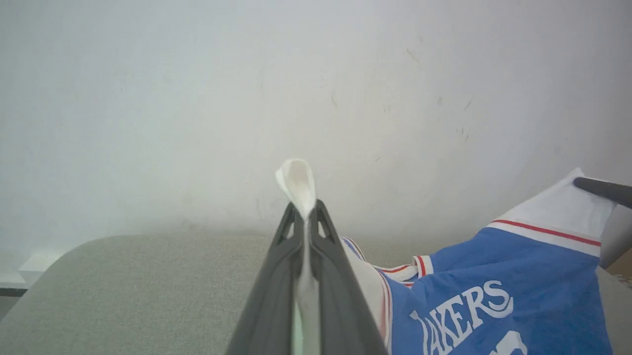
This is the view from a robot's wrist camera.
Please give distance of point (x=517, y=63) from point (x=359, y=94). I need it in cm. Reply in plain English.

About 29.0 centimetres, straight-line.

How do point (x=359, y=94) and point (x=261, y=224) compare, which is closer to the camera? Reply in plain English.

Pretty sure it's point (x=359, y=94).

If I'm looking through this camera, how far away is point (x=517, y=63)? I need it in cm. Reply in plain English.

Roughly 42.0 centimetres from the viewpoint.

How far off is point (x=350, y=169) from whoever took this picture? I need it in cm. Reply in plain English.

Around 50.4 centimetres.

